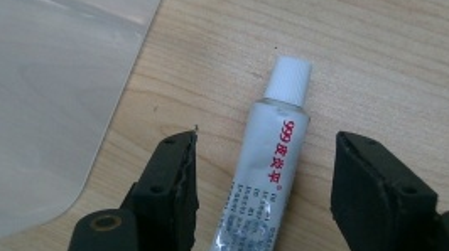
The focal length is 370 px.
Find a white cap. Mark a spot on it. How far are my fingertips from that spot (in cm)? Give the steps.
Where the fingertips would meet: pixel (263, 157), depth ≈ 11.2 cm
White cap: pixel (287, 85), depth ≈ 13.5 cm
Ahead = object depth − fingertip depth = 13.5 − 11.2 = 2.3 cm
Right of the fingertips ≈ 1.1 cm
Down from the fingertips ≈ -2.5 cm
Distance = √(ahead² + right² + down²) = √(2.3² + 1.1² + (-2.5)²) = 3.6 cm
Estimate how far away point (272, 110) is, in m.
0.129
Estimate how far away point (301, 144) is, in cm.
13.3
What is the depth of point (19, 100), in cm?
15.6
